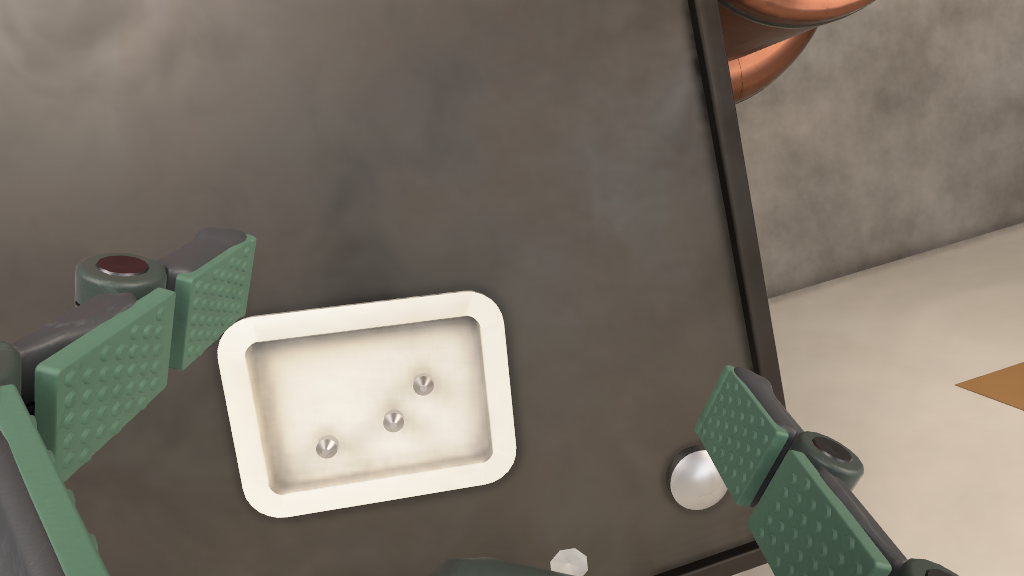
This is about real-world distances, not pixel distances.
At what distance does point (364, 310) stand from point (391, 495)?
0.384 feet

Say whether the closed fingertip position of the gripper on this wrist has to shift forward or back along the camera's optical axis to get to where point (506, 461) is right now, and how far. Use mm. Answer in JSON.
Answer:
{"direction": "forward", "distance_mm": 197}

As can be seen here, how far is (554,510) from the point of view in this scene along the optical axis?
400 mm

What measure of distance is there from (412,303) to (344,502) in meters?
0.130

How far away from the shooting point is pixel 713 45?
0.353 metres

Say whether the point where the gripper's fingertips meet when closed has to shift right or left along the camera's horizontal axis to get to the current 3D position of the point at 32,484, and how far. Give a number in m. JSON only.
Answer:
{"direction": "left", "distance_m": 0.052}

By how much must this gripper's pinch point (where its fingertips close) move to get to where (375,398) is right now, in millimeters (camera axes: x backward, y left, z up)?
(-193, 79, -54)

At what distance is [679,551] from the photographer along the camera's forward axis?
1.380 feet

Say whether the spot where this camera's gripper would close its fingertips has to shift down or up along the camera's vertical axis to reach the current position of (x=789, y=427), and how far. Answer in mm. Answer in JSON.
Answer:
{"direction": "down", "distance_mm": 20}

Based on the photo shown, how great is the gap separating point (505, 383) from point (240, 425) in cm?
15.6

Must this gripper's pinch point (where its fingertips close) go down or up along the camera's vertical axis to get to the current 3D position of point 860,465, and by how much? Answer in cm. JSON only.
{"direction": "down", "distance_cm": 2.7}

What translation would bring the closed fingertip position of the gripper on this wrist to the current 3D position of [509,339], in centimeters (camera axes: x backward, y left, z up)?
(-20.3, -0.4, -1.8)

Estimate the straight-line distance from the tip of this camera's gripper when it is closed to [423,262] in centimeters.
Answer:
19.5

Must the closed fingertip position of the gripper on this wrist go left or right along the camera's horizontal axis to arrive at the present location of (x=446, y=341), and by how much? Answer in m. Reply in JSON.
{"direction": "left", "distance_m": 0.035}

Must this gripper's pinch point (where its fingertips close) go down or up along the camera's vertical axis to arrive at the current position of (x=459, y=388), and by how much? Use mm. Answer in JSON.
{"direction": "down", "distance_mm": 49}

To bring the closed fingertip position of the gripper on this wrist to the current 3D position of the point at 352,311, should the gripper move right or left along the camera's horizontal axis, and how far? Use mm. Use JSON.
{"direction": "left", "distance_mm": 86}

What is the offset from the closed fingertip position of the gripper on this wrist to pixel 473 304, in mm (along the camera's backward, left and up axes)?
(-177, 17, 5)

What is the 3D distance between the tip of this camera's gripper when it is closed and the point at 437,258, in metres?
0.194

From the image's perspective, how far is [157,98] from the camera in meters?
0.321

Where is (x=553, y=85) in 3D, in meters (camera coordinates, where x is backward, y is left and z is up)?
(-0.352, -0.025, 0.122)
